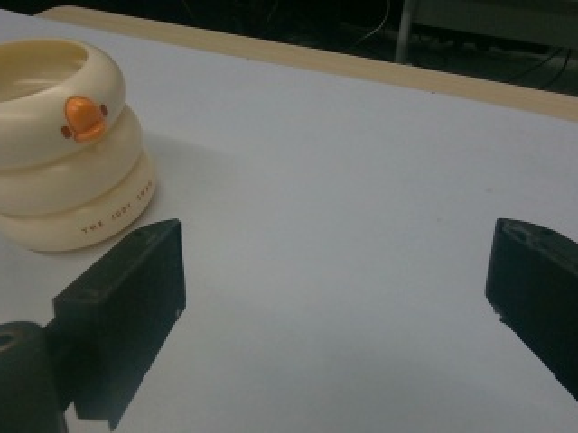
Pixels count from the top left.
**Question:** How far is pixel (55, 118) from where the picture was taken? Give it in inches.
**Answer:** I'd say 7.4 inches.

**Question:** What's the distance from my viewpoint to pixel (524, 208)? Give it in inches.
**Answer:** About 10.3 inches from the camera.

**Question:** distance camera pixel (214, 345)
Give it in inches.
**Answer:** It's about 8.0 inches away.

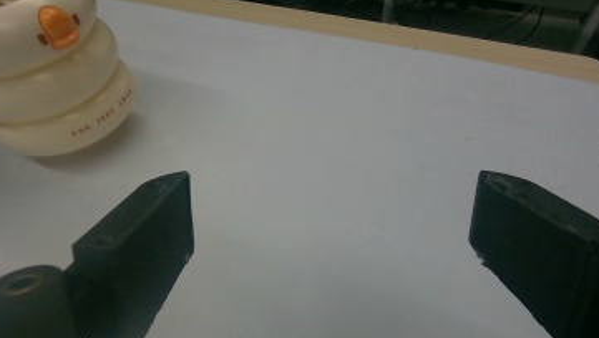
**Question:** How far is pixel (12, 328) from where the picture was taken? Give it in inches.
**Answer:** I'd say 1.9 inches.

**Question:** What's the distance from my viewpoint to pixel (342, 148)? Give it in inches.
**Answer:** About 10.6 inches from the camera.

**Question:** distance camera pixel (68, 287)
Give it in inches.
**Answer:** It's about 2.4 inches away.

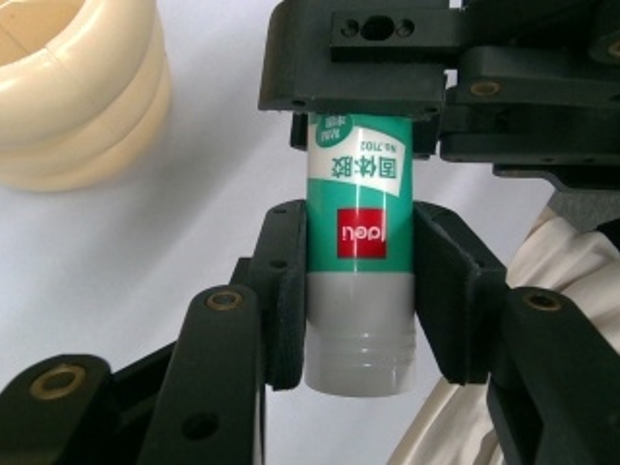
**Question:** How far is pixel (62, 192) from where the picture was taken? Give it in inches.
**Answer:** I'd say 8.0 inches.

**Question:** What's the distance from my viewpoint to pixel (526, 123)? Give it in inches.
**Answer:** About 4.5 inches from the camera.

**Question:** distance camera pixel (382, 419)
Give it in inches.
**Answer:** It's about 9.1 inches away.

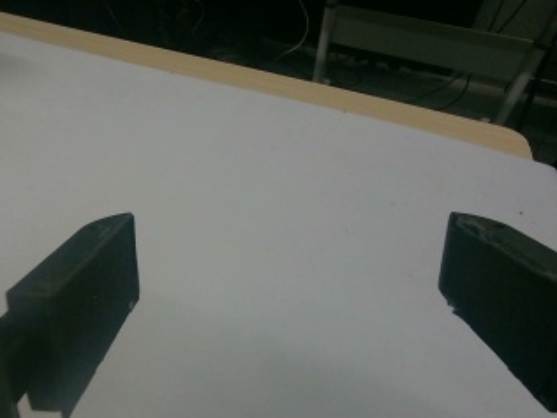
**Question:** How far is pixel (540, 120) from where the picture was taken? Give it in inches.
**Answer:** I'd say 68.6 inches.

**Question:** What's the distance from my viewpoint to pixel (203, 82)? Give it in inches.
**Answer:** About 16.4 inches from the camera.

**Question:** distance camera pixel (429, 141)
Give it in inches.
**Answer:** It's about 14.6 inches away.

